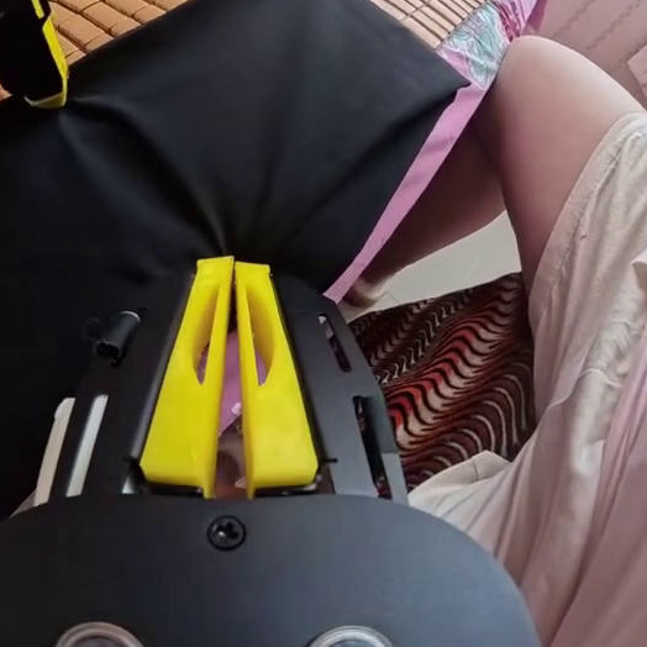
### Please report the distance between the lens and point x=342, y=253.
It's roughly 23.3 centimeters from the lens.

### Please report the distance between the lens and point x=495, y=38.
It's roughly 34.8 centimeters from the lens.

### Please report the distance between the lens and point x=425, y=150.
It's roughly 28.2 centimeters from the lens.

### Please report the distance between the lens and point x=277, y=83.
It's roughly 20.9 centimeters from the lens.

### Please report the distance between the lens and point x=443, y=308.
It's roughly 49.8 centimeters from the lens.

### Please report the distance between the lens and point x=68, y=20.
It's roughly 16.6 centimeters from the lens.

